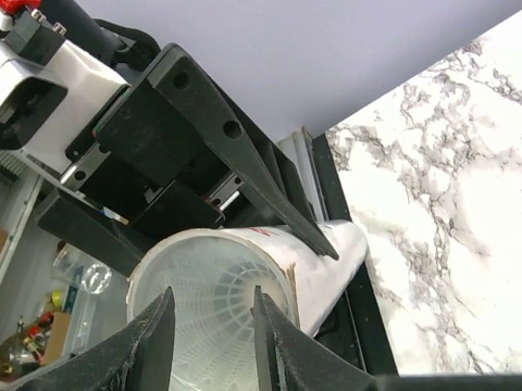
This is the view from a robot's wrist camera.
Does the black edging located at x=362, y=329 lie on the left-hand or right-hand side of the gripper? That's right.
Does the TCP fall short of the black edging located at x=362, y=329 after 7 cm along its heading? yes
